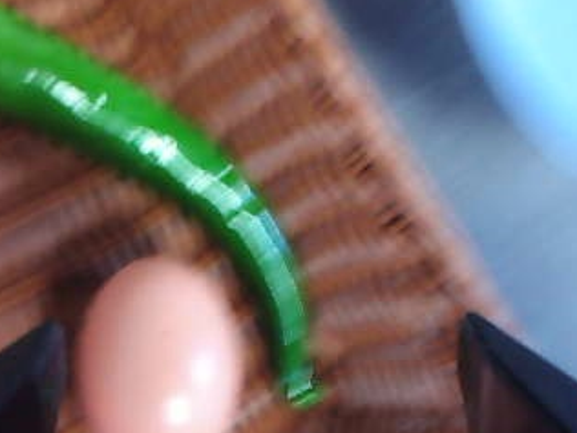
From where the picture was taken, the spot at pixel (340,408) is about 29.2 cm away.
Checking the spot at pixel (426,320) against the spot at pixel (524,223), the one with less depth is the spot at pixel (426,320).
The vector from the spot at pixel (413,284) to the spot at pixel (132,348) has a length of 9.3 cm.
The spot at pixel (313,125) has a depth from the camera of 26.2 cm.
